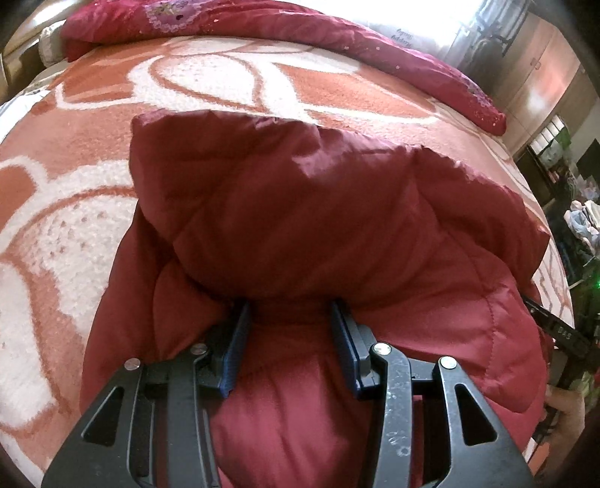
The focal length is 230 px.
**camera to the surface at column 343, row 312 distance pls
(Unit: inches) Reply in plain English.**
From the lens, the surface at column 343, row 312 is about 4.1 inches away.

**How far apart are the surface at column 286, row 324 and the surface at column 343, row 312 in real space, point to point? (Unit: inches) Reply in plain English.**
A string stretched from the surface at column 286, row 324 to the surface at column 343, row 312 would measure 1.3 inches.

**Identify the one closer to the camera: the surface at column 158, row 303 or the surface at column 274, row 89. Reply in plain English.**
Between the surface at column 158, row 303 and the surface at column 274, row 89, the lens is nearest to the surface at column 158, row 303.

